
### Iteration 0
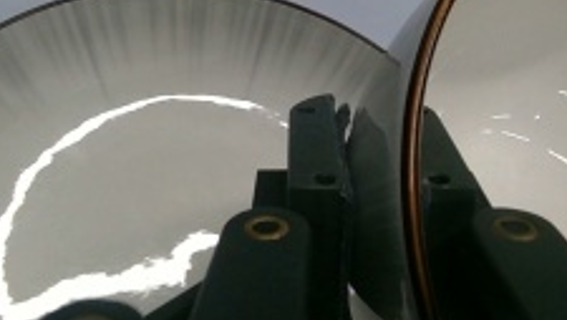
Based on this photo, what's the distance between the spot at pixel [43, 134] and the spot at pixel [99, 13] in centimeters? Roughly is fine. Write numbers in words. four centimetres

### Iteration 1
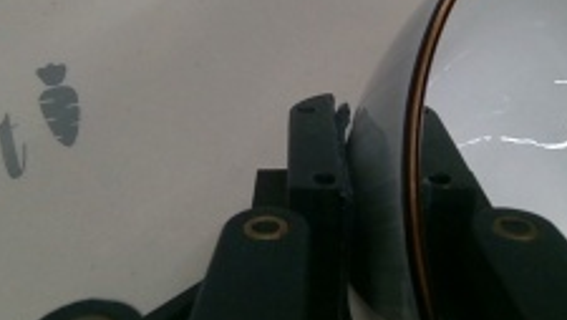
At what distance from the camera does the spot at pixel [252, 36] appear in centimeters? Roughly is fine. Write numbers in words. fourteen centimetres

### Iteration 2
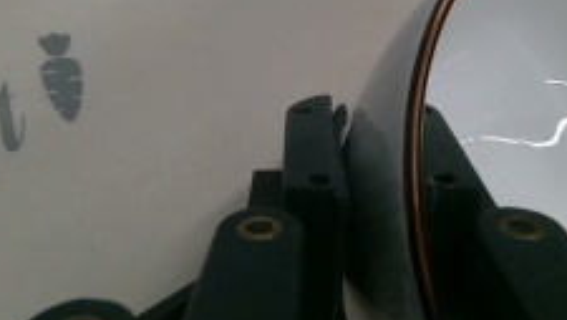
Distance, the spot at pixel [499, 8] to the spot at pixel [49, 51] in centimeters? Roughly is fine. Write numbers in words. ten centimetres
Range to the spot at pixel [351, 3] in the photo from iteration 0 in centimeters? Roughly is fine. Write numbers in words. twenty-two centimetres
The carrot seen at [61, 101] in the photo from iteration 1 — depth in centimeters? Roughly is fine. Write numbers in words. thirteen centimetres
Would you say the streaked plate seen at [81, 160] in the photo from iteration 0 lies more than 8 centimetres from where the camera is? yes
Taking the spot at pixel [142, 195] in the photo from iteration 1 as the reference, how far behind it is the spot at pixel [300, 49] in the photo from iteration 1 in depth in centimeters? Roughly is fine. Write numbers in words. two centimetres
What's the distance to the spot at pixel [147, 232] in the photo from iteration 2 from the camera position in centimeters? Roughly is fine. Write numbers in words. twelve centimetres
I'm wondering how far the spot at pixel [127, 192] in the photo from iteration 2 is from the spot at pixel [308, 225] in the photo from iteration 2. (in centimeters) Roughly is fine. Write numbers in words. six centimetres
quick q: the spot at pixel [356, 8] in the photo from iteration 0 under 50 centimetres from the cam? yes
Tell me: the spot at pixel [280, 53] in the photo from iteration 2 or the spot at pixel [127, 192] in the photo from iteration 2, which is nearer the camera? the spot at pixel [127, 192] in the photo from iteration 2
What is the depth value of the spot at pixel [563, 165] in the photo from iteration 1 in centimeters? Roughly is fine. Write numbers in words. twelve centimetres
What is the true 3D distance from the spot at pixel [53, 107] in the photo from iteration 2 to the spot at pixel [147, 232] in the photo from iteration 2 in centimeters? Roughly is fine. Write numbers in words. three centimetres
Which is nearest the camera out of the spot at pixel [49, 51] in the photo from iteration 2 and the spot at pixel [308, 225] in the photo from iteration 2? the spot at pixel [308, 225] in the photo from iteration 2
